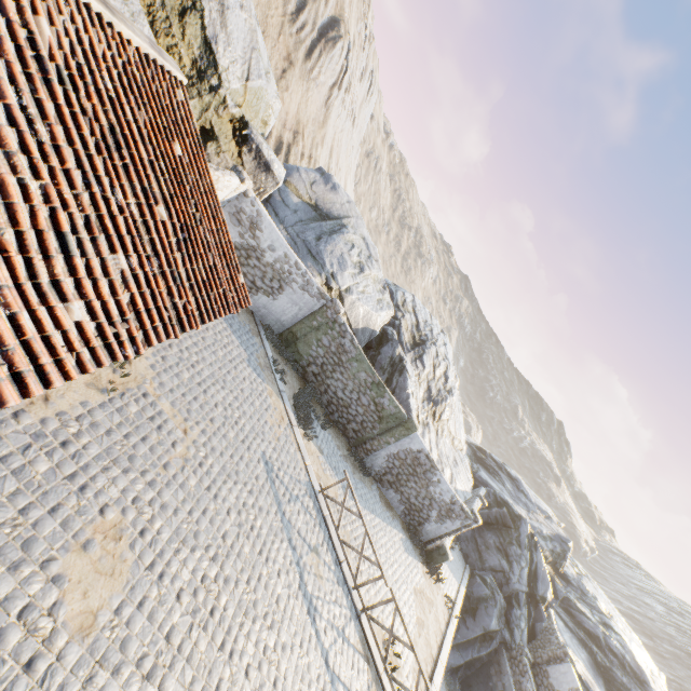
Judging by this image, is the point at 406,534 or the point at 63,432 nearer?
the point at 63,432

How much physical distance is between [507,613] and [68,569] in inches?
991

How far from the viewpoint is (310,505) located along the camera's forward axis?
10.9m

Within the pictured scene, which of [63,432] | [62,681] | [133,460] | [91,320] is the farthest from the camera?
[133,460]

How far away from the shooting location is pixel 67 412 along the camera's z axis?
601 centimetres

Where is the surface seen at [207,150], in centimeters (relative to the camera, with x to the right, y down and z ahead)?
(-492, -697, 1235)

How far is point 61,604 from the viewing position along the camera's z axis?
464 centimetres

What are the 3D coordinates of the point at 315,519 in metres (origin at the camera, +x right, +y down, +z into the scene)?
(-0.92, 5.42, 10.74)

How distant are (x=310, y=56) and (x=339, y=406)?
33.3m

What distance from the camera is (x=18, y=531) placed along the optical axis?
4.66 m

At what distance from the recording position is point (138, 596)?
216 inches

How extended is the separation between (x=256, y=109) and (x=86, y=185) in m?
13.3

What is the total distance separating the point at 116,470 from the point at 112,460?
187 mm

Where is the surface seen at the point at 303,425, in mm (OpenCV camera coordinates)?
(-1564, 3027, 13000)

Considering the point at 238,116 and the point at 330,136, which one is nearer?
the point at 238,116

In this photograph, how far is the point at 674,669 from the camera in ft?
245

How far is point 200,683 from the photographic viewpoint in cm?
558

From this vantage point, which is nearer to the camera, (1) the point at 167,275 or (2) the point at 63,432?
(1) the point at 167,275

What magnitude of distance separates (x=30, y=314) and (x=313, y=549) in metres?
9.45

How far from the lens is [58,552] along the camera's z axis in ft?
16.1

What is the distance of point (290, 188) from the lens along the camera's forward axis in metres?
16.9

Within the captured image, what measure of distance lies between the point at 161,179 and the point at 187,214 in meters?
0.65

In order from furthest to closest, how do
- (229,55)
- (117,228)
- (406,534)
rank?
(406,534)
(229,55)
(117,228)
